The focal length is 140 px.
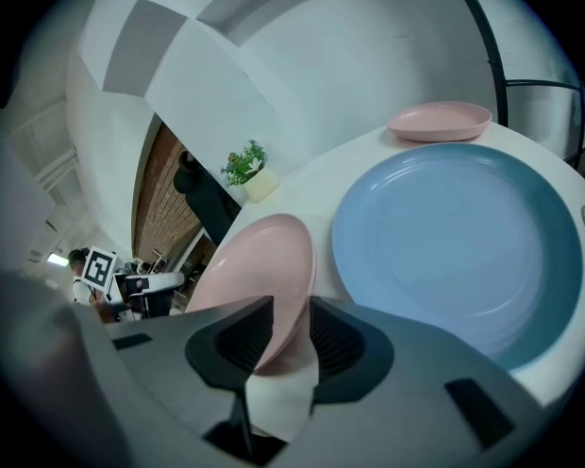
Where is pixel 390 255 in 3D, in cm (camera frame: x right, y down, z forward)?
(9.5, 2.1, 12.3)

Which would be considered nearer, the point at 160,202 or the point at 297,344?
the point at 297,344

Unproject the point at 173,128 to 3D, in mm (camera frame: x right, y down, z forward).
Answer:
(-528, -464, 426)

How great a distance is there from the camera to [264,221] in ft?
0.84

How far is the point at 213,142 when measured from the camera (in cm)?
46.6

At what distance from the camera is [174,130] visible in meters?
0.43

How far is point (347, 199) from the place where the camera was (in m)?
0.17

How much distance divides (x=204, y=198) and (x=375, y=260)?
864mm

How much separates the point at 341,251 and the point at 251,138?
51.1 centimetres

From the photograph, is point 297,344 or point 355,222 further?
point 355,222

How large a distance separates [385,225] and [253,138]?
0.51m

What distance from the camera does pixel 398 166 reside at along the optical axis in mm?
164

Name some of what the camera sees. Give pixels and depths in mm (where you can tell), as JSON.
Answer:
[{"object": "blue plate", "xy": [458, 247]}, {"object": "potted plant", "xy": [247, 172], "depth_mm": 425}, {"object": "large pink plate", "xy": [259, 266]}]

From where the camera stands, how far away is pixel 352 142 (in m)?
0.38

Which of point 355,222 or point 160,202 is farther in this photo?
point 160,202

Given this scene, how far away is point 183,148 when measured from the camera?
0.69 metres

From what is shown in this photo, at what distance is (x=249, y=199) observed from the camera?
57.7cm

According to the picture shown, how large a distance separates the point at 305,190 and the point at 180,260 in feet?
3.66
